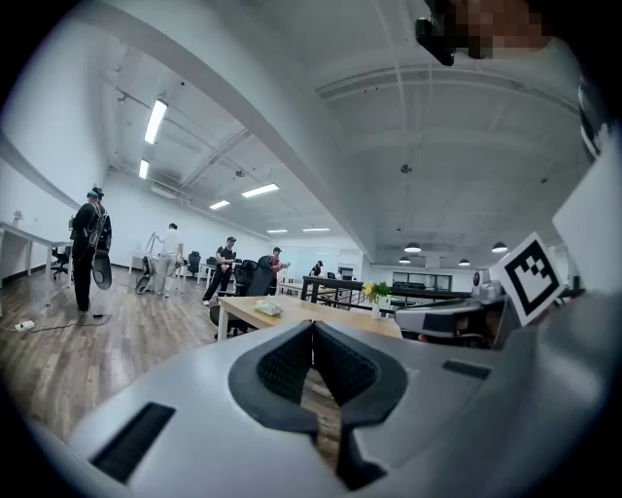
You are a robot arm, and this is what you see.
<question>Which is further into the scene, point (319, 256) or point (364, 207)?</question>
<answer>Point (319, 256)</answer>
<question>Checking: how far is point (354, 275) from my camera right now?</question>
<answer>5.76 meters</answer>
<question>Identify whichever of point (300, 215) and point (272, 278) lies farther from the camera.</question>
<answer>Point (300, 215)</answer>
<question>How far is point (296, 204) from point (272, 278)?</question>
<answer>4.43 meters</answer>
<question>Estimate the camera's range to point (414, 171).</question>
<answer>2.66 meters</answer>
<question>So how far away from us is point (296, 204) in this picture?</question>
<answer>5.52 meters</answer>
